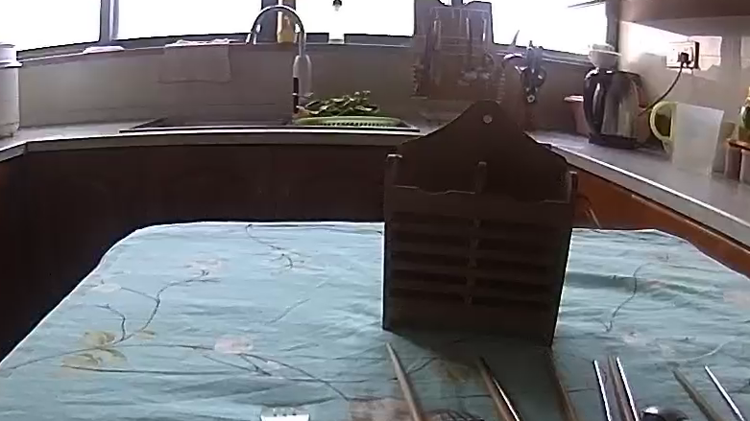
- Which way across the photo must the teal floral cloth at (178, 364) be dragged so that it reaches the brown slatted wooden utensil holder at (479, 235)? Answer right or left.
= right
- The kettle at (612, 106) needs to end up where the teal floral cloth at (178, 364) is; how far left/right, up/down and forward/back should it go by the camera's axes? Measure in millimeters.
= left by 910, down by 617 and back by 1221
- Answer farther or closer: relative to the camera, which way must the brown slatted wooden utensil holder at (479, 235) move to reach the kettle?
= farther
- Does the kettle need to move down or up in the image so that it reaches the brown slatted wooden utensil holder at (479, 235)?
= down
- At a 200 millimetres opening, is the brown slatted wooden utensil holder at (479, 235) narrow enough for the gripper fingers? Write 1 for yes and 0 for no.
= 1
